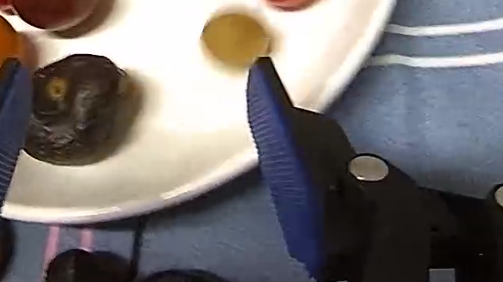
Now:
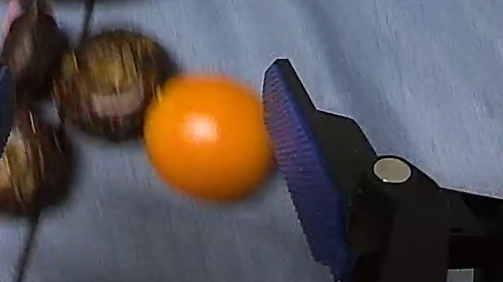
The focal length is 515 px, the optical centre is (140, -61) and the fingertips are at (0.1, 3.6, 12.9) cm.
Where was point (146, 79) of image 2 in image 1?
out of view
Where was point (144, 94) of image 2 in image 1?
out of view
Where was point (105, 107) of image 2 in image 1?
out of view
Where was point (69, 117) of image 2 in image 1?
out of view
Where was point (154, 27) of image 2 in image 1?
[215, 257]
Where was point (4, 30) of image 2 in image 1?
[41, 270]
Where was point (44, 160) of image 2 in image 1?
out of view
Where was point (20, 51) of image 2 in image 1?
out of view
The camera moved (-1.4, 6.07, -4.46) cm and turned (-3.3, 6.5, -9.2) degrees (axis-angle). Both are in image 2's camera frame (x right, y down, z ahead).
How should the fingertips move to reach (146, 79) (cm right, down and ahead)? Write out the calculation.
Same point in image 1: out of view, so can't triangulate
Depth by eye ≈ 15.7 cm
Right of the camera = (x − centre x) × depth / focal length = (146 − 140) × 15.7 / 515 = 0.2 cm
Down from the camera = (y − centre y) × depth / focal length = (79 − (-61)) × 15.7 / 515 = 4.3 cm
From the fingertips = (right, down, depth) − fingertips = (0.2, 4.3, 15.7) − (0.1, 3.6, 12.9) = (0.1, 0.7, 2.8) cm
Between the fingers? no
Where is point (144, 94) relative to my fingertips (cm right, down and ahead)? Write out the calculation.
Same point in image 1: out of view, so can't triangulate
Depth by eye ≈ 15.5 cm
Right of the camera = (x − centre x) × depth / focal length = (144 − 140) × 15.5 / 515 = 0.1 cm
Down from the camera = (y − centre y) × depth / focal length = (94 − (-61)) × 15.5 / 515 = 4.7 cm
From the fingertips = (right, down, depth) − fingertips = (0.1, 4.7, 15.5) − (0.1, 3.6, 12.9) = (0.0, 1.1, 2.6) cm
Between the fingers? no
